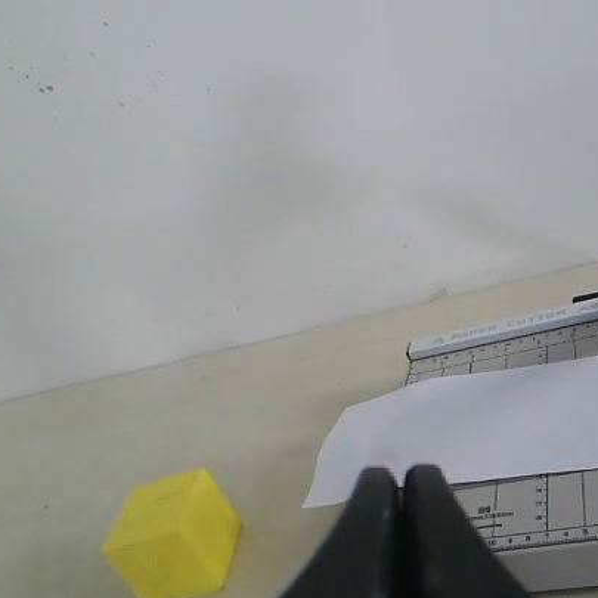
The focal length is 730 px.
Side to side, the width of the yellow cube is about 3.6 in.
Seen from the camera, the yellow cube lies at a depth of 18.6 in.
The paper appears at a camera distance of 17.8 in.
